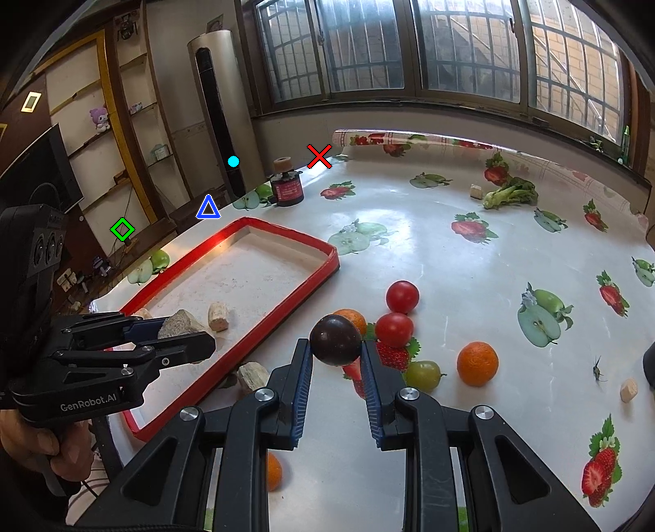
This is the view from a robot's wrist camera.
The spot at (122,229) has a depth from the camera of 151 cm.
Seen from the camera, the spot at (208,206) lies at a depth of 143 cm.
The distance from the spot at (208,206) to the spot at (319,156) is 86 cm.
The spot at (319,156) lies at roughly 169 cm from the camera.
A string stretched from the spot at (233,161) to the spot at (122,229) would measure 111 cm.
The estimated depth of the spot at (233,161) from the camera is 173 cm.
